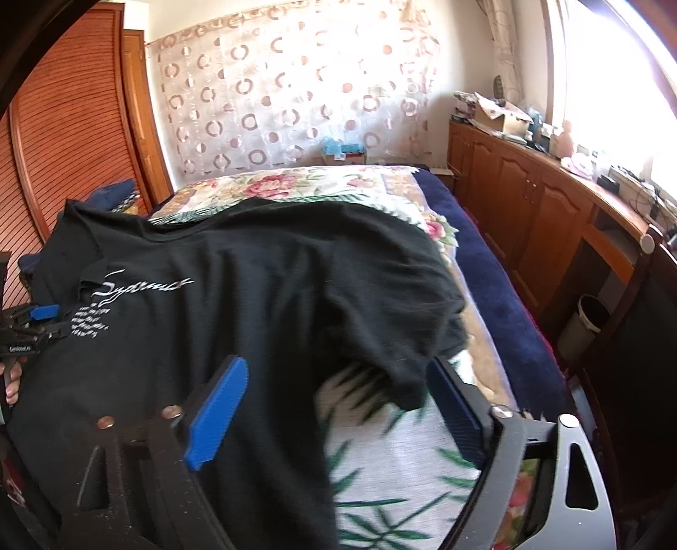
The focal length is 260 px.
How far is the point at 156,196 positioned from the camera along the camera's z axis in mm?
1149

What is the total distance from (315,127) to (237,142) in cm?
62.5

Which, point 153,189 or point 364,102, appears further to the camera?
point 364,102

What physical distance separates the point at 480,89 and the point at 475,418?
2.331 m

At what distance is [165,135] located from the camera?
62.75 inches

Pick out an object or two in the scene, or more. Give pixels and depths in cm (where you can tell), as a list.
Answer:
- bed [423,444]
- floral bedspread [295,186]: 111.3 cm

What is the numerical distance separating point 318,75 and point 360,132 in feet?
1.806

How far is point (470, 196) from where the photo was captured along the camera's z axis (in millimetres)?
1564

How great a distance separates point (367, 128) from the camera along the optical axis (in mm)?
1695

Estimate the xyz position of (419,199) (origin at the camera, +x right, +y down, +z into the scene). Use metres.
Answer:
(0.315, -0.343, 0.955)

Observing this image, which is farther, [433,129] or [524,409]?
[433,129]

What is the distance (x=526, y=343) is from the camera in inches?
17.15

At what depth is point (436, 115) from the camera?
1590 mm

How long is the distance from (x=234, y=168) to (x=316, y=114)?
79.2 centimetres

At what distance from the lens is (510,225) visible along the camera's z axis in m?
1.141

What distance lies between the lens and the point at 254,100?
4.970 ft

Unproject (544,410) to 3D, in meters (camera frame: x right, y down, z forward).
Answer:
(0.367, 0.220, 0.319)

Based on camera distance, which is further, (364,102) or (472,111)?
(364,102)
